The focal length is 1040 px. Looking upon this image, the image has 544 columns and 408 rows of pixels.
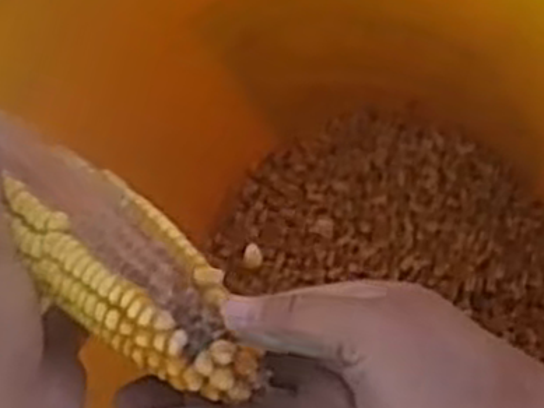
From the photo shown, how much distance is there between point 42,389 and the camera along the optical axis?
0.369 metres

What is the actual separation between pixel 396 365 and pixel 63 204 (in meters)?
0.142

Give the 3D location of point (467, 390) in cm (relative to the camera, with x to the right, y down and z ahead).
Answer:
(5.8, 5.6, 30.9)

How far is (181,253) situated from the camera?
382 mm

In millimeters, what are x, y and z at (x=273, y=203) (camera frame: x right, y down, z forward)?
(3, 0, 737)

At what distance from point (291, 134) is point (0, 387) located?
414mm

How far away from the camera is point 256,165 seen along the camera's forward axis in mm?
743

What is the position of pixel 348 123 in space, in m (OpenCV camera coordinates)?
(0.054, -0.056, 0.740)

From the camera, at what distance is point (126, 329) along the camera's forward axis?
1.195 ft

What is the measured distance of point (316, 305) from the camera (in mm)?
330

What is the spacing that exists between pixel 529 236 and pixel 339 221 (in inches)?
5.23

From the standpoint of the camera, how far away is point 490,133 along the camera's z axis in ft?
2.407

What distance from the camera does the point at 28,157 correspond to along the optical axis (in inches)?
16.09

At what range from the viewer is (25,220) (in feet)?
1.250

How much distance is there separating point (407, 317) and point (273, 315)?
0.044 metres

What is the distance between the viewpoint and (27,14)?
50.1cm
